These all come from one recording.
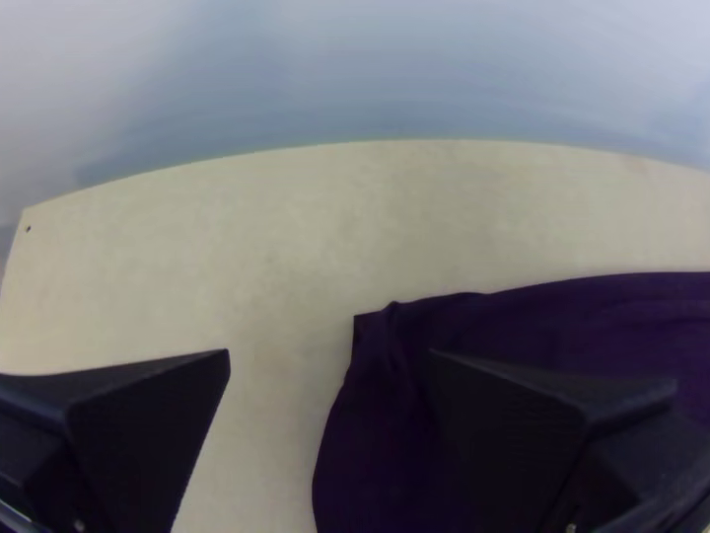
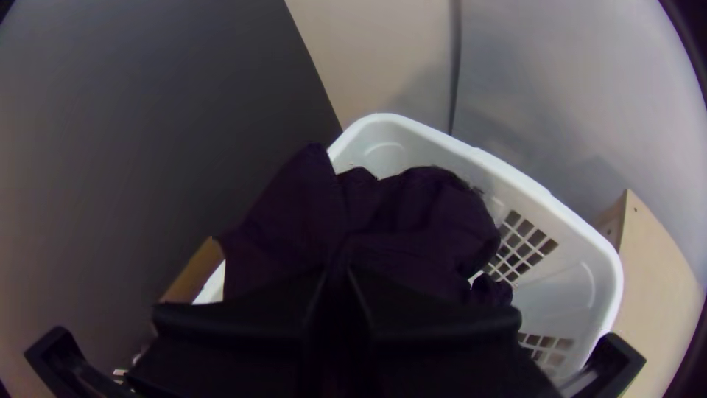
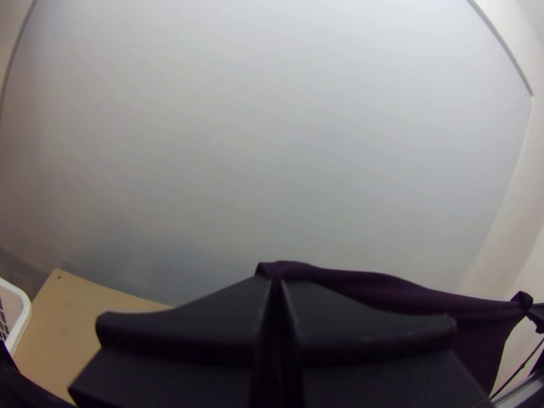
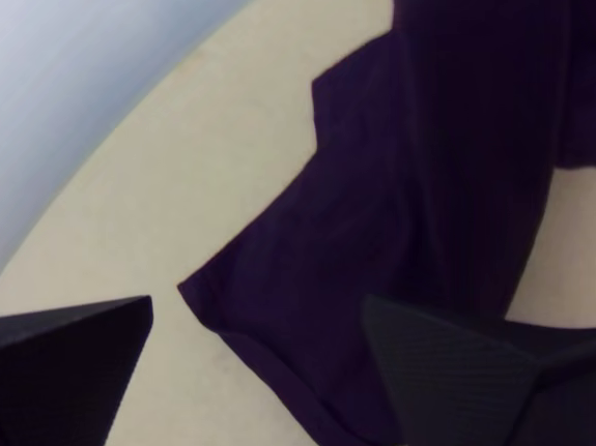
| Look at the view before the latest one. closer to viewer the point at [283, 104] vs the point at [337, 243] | The point at [283, 104] |
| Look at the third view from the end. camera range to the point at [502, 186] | 25.0 cm |
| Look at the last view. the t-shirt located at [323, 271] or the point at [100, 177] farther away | The point at [100, 177] |
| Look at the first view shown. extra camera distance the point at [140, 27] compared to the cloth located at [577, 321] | 3.2 cm |
